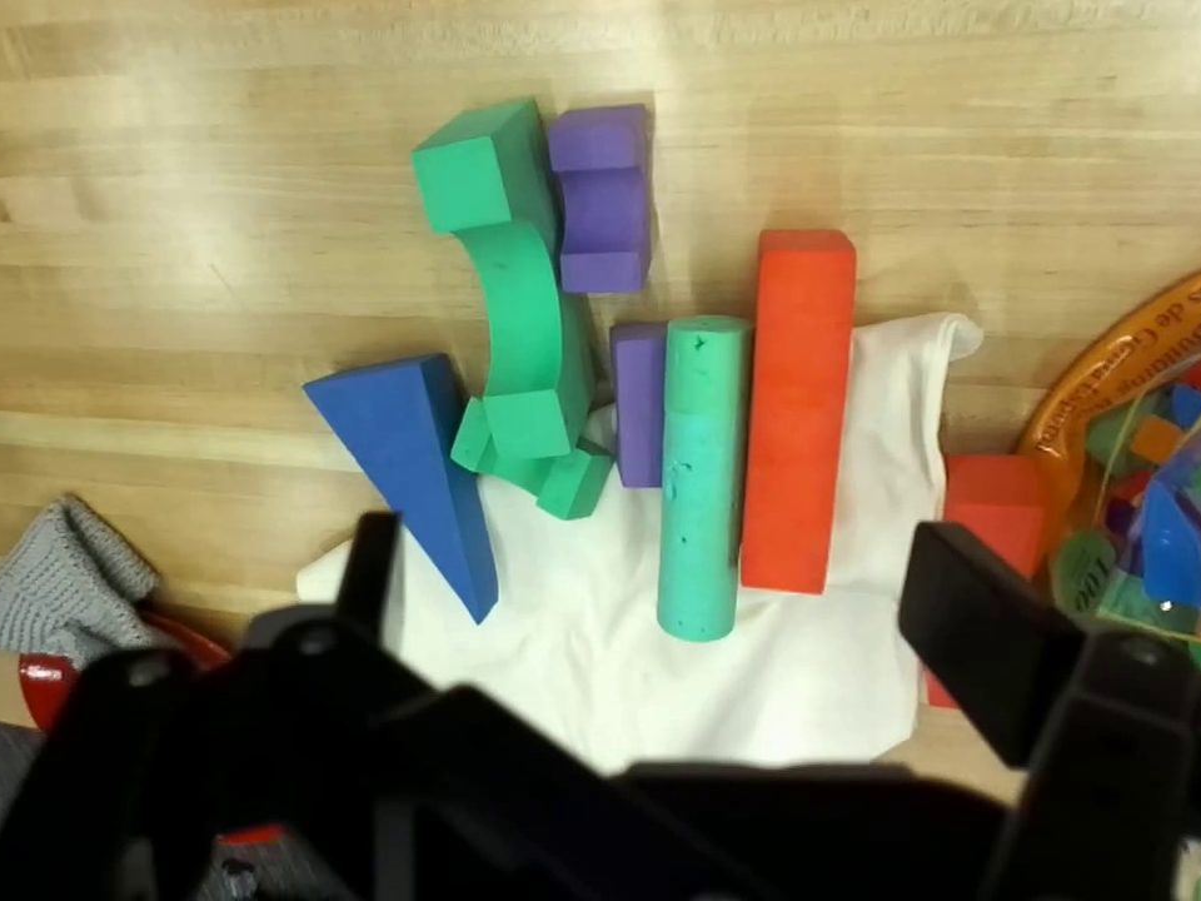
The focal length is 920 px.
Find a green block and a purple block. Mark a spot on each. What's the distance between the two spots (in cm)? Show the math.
Green block: pixel (481, 164), depth ≈ 36.9 cm
Purple block: pixel (636, 339), depth ≈ 43.4 cm
Difference in the image plane ≈ 9.6 cm
Depth difference = 43.4 - 36.9 = 6.5 cm
Total distance = √(difference in the image plane² + depth difference²) = √(9.6² + 6.5²) = 11.6 cm
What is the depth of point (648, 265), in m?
0.442
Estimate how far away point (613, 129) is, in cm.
38.7
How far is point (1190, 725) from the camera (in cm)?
10.3
